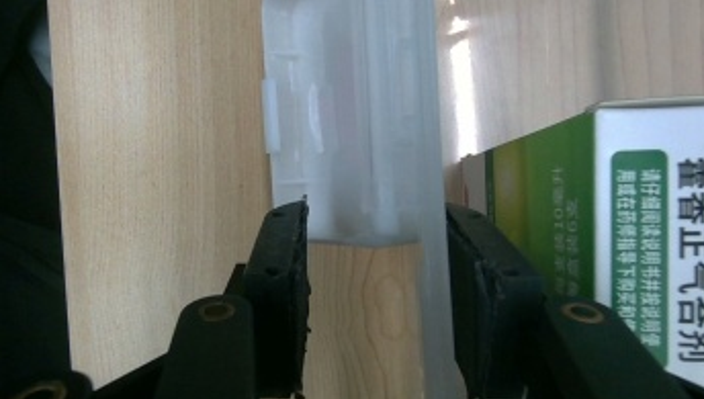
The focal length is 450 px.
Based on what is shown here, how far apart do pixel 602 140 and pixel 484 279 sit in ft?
0.097

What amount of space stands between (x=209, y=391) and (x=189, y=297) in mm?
128

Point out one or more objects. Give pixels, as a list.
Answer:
- latch [271,115]

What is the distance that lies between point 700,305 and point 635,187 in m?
0.022

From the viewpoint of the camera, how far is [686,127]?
71mm

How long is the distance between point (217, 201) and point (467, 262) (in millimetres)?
115

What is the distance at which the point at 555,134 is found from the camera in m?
0.086

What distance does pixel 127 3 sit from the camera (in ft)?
0.562

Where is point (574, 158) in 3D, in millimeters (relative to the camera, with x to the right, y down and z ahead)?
(39, -7, 80)

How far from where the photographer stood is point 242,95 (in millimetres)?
171

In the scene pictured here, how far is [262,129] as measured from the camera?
0.171 m

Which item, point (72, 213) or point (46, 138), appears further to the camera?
point (46, 138)

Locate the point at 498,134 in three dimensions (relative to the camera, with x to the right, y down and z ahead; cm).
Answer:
(5.4, -2.4, 16.8)

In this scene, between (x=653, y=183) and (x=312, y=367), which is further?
(x=312, y=367)

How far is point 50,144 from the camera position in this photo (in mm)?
234

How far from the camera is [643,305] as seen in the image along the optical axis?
74 mm

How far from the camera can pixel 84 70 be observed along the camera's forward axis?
0.171 m
